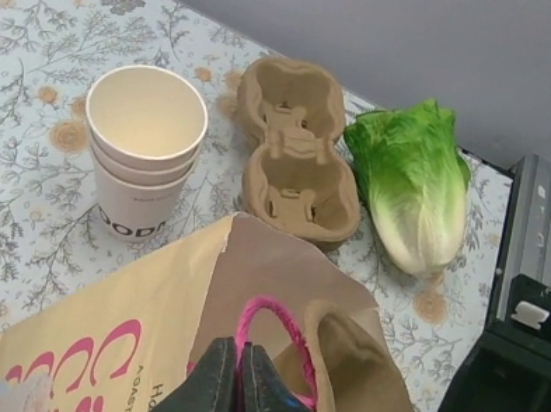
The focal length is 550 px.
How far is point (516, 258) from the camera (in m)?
0.635
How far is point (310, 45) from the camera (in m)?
0.688
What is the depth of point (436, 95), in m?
0.685
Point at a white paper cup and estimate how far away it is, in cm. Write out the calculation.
Location: (147, 115)
Edge pixels: (87, 117), (206, 117)
Span in the image = 206 - 87 = 119 px
Real span: about 8.6 cm
Distance from the camera = focal length * real span / span in the image = 550 * 8.6 / 119 = 39.7 cm
